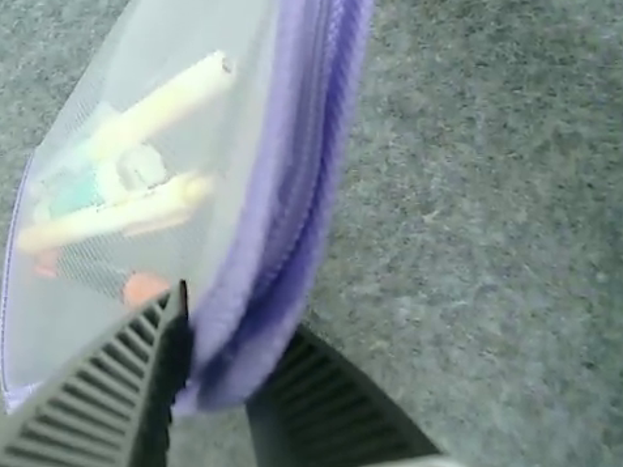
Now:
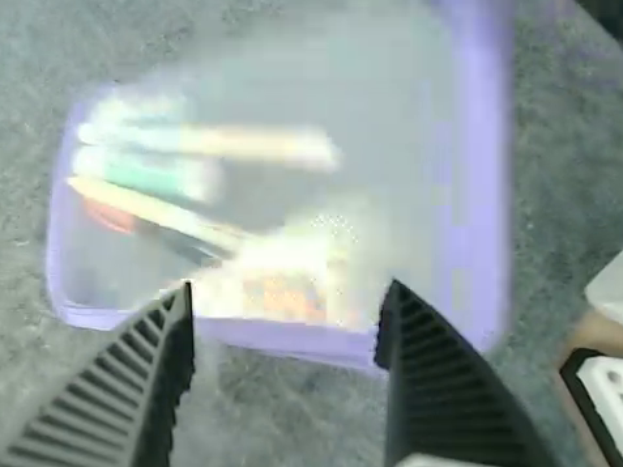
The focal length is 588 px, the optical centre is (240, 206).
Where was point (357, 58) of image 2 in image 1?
hidden
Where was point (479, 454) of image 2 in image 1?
on the gripper
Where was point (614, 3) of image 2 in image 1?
moved
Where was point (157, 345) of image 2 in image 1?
on the gripper
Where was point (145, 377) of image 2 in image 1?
on the gripper
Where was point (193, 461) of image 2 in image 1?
out of view
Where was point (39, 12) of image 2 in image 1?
out of view
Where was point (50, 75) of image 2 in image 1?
out of view
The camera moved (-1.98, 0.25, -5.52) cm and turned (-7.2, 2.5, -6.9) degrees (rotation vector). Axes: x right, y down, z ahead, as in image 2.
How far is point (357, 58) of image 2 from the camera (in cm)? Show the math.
Same point in image 1: hidden, so can't triangulate
Depth ≈ 32.8 cm
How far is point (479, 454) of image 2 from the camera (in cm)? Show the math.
Same point in image 1: it moves with the camera, so can't triangulate
Depth ≈ 8.4 cm
